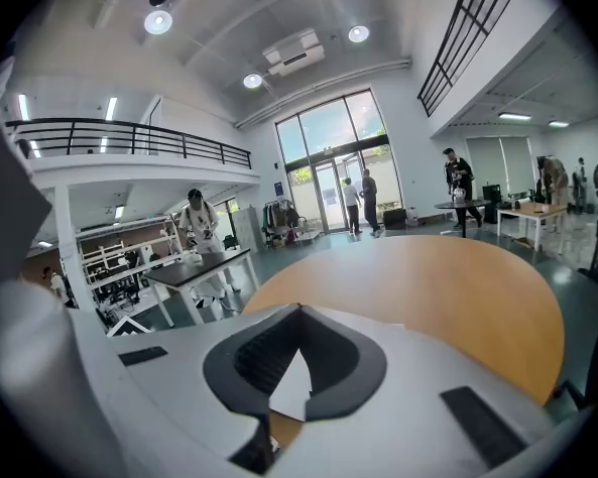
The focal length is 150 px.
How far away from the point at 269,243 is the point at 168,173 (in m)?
3.201

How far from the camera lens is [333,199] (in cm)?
425.3

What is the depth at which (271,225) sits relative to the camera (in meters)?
4.473

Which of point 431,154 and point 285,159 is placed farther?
point 285,159

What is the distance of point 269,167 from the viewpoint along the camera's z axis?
14.735ft

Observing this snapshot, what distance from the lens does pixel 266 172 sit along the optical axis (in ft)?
15.008

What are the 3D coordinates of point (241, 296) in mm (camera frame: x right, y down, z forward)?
(-777, 789, 1941)

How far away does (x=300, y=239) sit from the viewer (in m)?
3.989

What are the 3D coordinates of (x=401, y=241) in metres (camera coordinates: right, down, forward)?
(0.474, 0.016, 0.621)

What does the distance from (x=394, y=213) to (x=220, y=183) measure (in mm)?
4483

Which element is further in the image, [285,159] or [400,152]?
[285,159]

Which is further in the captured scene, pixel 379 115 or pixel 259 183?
pixel 259 183

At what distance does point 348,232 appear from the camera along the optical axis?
4174 mm

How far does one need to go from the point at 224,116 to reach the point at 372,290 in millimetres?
5555

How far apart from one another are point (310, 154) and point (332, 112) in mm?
1433

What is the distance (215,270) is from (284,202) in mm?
3474

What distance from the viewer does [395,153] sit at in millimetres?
3063

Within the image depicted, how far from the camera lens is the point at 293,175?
4.511 meters

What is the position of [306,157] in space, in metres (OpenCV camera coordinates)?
(0.203, -2.421, 4.175)

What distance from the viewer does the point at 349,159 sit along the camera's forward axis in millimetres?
3765

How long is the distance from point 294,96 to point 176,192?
4.175 metres
